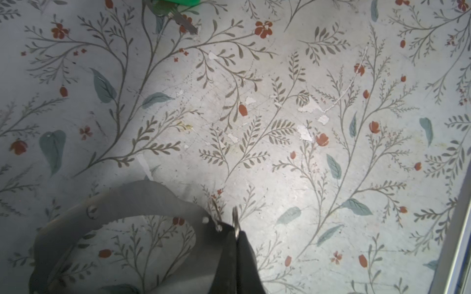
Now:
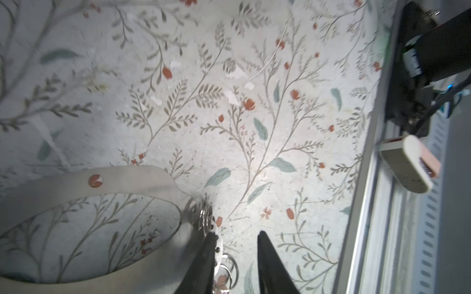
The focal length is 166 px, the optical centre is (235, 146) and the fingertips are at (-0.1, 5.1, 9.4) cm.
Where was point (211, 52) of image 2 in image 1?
[285, 85]
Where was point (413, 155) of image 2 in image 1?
out of view
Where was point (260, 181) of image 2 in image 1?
[331, 223]
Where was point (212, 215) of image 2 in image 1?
[282, 254]
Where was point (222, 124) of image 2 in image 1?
[293, 161]
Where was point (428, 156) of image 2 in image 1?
out of view
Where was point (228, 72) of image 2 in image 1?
[301, 105]
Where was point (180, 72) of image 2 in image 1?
[254, 108]
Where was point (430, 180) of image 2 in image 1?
out of view
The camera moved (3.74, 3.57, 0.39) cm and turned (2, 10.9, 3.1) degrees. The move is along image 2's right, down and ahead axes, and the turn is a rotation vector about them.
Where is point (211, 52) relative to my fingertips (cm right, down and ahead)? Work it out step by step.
Match in image 1: (285, 85)
Lens distortion: small
With the camera's turn undone = (285, 85) rotated by (-2, -10.9, -3.1) degrees = (249, 92)
Parallax in y = 92 - 52 = 40 px
Pixels from centre = 92 - 146 = -54 px
Depth = (focal length * move down - pixels from centre * move ahead) / parallax = (166 * 3.57 - (-54) * 0.39) / 40 = (592.62 - (-21.06)) / 40 = 613.68 / 40 = 15.3 cm
Right of the camera: about -2.3 cm
Down from the camera: about -8.2 cm
From the fingertips = (right, down, depth) - fingertips = (-2.3, -8.2, 15.3) - (-0.1, 5.1, 9.4) = (-2.2, -13.3, 5.9) cm
Is that point where the fingertips would close? no
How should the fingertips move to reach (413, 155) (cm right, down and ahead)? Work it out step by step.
Match in image 1: out of view, so can't triangulate
Depth: about 18.5 cm
Right of the camera: about 20.0 cm
Down from the camera: about 0.9 cm
From the fingertips = (right, down, depth) - fingertips = (20.0, 0.9, 18.5) - (-0.1, 5.1, 9.4) = (20.1, -4.2, 9.1) cm
Is that point where the fingertips would close? no
